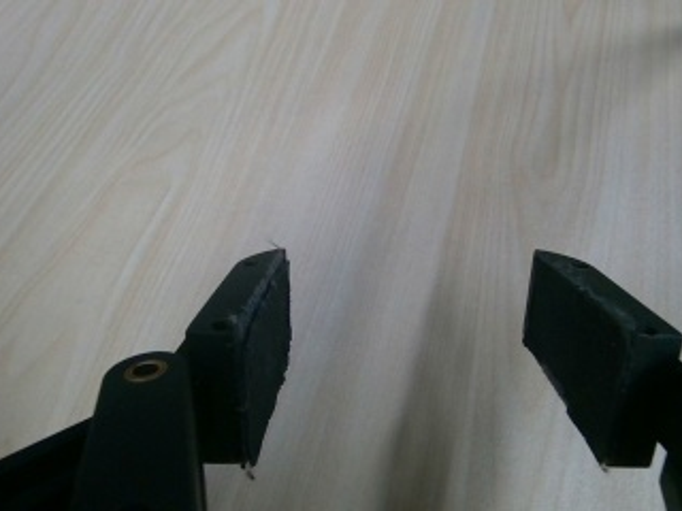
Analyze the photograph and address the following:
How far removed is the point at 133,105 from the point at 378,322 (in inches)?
6.81

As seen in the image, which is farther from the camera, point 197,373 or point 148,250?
point 148,250

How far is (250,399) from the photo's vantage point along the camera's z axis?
2.95 inches

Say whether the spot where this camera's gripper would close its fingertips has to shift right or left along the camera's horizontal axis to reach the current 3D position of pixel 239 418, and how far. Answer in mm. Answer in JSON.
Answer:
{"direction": "left", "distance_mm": 32}

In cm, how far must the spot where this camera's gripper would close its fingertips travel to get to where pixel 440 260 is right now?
6.8

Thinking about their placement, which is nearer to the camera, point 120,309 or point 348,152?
point 120,309

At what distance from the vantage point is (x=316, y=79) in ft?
0.765

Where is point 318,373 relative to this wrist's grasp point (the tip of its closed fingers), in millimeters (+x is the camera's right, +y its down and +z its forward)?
(-24, 34, 50)

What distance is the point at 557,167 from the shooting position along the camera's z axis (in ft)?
0.621

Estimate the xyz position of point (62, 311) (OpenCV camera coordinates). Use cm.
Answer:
(-11.0, 2.2, 18.9)

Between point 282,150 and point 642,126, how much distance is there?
160mm

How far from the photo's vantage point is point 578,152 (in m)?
0.191

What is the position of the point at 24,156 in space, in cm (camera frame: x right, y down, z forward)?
(-15.4, -4.8, 23.4)

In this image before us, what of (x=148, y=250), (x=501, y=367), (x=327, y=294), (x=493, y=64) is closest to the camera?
(x=501, y=367)

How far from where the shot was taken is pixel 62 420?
0.168 m

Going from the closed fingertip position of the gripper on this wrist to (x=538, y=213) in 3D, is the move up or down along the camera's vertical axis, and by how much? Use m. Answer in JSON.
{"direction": "up", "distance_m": 0.024}

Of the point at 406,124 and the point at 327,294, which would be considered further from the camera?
the point at 406,124

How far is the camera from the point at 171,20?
0.899 feet

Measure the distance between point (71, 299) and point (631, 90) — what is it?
259 mm

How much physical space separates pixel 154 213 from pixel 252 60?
0.329 feet

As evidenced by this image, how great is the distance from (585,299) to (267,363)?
2.28 inches

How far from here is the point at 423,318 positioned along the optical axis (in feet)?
0.547

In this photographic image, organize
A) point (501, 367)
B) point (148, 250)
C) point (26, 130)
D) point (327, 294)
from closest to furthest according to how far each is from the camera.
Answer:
point (501, 367), point (327, 294), point (148, 250), point (26, 130)

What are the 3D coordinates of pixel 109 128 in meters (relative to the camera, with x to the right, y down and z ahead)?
(-0.114, -0.063, 0.236)

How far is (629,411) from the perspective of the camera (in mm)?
70

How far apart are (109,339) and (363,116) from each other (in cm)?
14.3

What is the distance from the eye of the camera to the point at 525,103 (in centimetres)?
20.8
